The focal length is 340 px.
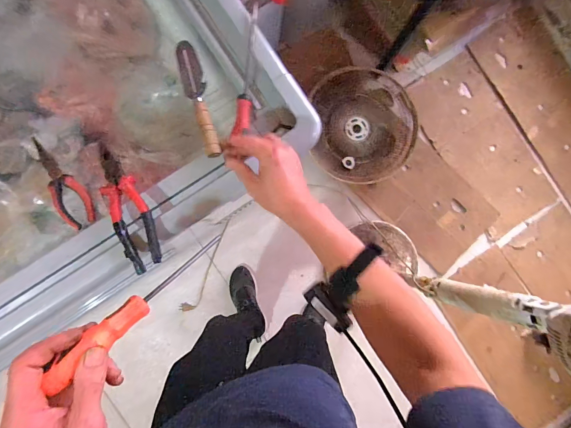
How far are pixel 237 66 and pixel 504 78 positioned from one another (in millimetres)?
1351

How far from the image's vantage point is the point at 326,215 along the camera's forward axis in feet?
1.439

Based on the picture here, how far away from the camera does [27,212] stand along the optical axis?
2.045 ft

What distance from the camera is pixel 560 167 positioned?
138.1 cm

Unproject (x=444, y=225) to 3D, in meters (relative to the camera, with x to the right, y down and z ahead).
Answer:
(0.642, 0.047, 1.347)

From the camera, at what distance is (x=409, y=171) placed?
130.0cm

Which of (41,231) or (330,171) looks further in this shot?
(330,171)

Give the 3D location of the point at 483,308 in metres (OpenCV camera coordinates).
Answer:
(0.418, 0.199, 0.704)

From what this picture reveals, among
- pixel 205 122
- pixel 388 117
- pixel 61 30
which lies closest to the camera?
pixel 205 122

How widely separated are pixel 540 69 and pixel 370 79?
75.3 centimetres

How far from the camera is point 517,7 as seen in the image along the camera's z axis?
1.324 meters

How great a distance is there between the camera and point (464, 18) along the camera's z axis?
3.901 ft

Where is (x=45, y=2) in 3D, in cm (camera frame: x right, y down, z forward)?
(-43.8, -38.6, 61.2)

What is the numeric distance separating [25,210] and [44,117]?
0.611 ft

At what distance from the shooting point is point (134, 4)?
657 millimetres

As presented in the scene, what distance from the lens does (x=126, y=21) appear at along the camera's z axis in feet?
2.163

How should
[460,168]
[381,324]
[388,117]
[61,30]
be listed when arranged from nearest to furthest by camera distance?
[381,324]
[61,30]
[388,117]
[460,168]

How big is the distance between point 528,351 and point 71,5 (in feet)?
6.053

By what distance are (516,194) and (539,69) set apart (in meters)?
0.525

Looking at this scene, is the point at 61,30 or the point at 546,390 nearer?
the point at 61,30

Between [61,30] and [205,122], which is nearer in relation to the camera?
[205,122]

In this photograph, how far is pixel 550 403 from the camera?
135.9 centimetres

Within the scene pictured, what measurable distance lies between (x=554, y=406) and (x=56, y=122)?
194.4 cm
